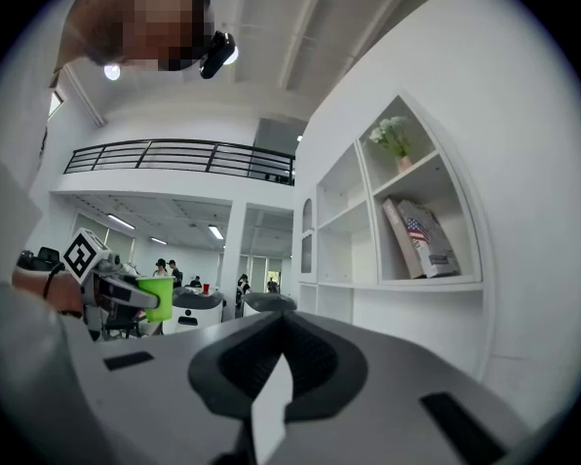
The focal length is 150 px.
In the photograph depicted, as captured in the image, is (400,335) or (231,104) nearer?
(400,335)

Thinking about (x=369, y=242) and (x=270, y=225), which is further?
(x=270, y=225)

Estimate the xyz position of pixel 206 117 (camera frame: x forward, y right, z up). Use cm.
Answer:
(279.1, -205.1, 287.9)

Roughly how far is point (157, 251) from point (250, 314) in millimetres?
6704

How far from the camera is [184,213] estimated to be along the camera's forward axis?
306.5cm

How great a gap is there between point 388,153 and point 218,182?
7.481ft

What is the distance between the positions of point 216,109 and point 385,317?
4.525m

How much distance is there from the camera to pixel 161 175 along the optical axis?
1889mm

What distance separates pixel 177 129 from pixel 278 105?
2.463 m

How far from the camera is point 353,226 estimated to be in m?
0.797

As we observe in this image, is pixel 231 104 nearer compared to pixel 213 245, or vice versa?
pixel 231 104

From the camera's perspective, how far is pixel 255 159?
2734 mm

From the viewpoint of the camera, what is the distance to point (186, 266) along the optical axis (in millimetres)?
5415

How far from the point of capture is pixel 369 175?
511 millimetres

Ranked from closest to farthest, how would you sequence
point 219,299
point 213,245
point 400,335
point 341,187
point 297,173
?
point 400,335 → point 341,187 → point 219,299 → point 297,173 → point 213,245

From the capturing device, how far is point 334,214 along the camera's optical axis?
3.067 feet

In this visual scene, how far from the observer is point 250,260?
572.1 cm

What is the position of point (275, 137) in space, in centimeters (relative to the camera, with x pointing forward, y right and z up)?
(354.0, -38.4, 253.3)

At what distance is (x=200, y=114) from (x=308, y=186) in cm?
348.7

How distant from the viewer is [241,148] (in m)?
2.623

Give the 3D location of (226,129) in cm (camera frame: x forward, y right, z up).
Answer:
(295.7, -151.3, 251.1)

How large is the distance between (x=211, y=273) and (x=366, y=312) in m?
6.426

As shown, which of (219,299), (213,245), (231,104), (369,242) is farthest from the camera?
(213,245)
